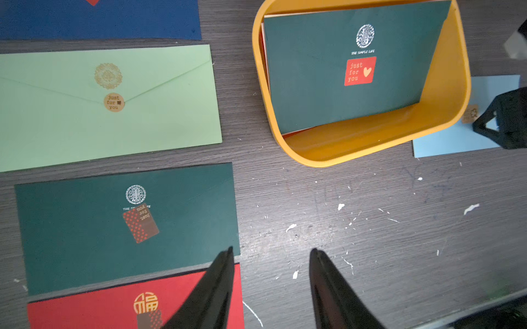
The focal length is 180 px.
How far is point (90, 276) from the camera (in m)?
0.199
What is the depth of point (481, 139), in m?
0.302
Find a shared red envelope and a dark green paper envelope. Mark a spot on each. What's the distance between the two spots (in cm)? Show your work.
Shared red envelope: pixel (141, 305), depth ≈ 20.9 cm
Dark green paper envelope: pixel (81, 248), depth ≈ 19.7 cm
Gap across the image ≈ 8.7 cm
Depth gap = 20.9 − 19.7 = 1.2 cm
Straight-line distance = √(gap across the image² + depth gap²) = √(8.7² + 1.2²) = 8.8 cm
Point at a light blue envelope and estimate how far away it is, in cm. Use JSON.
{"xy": [454, 139], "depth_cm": 29.2}
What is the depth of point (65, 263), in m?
0.195
